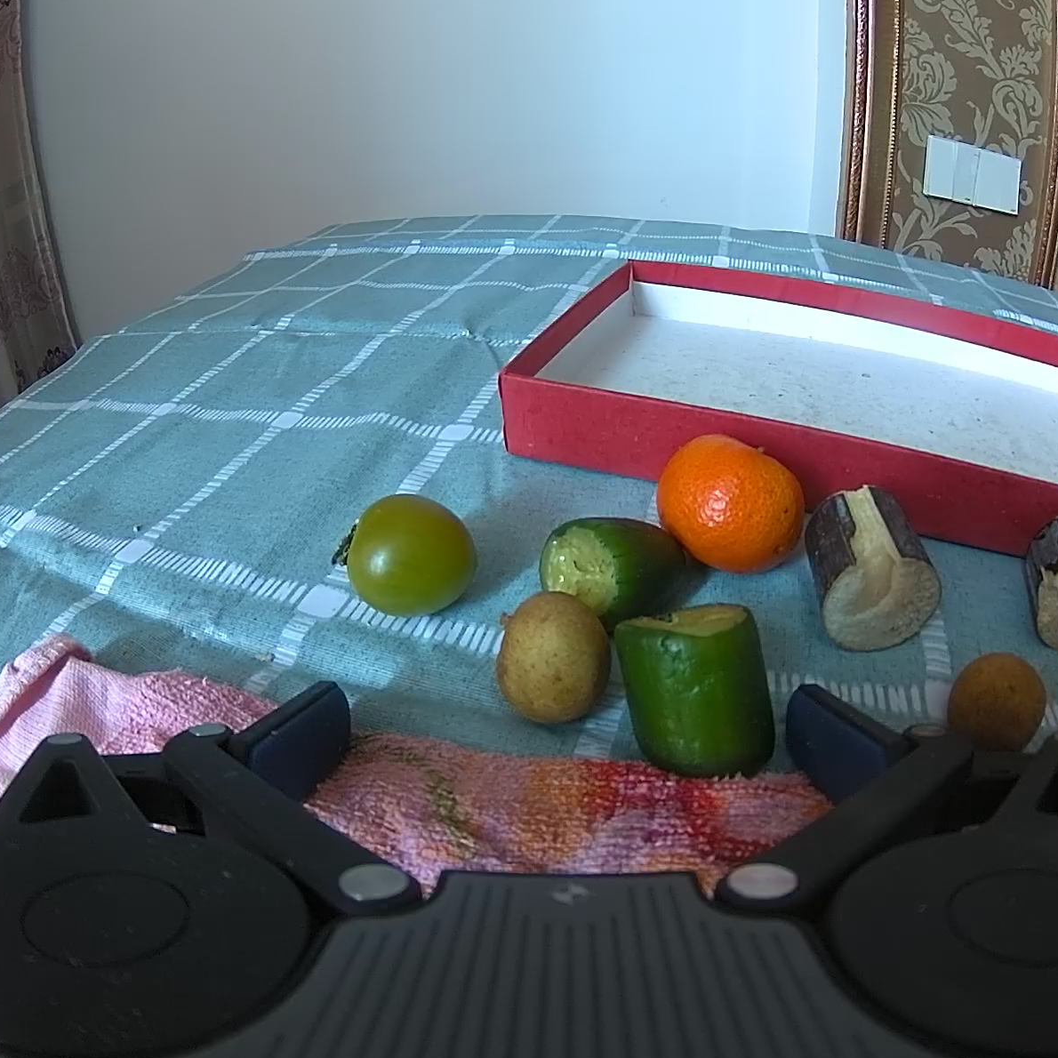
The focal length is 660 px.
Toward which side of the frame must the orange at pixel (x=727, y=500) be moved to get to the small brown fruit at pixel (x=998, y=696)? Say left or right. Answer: right
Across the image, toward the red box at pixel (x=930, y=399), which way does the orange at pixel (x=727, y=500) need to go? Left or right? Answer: right
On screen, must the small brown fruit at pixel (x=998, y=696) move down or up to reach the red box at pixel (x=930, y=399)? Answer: up
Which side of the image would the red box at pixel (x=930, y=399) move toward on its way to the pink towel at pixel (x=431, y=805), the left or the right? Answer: left
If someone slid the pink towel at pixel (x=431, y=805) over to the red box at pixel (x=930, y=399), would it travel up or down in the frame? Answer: up
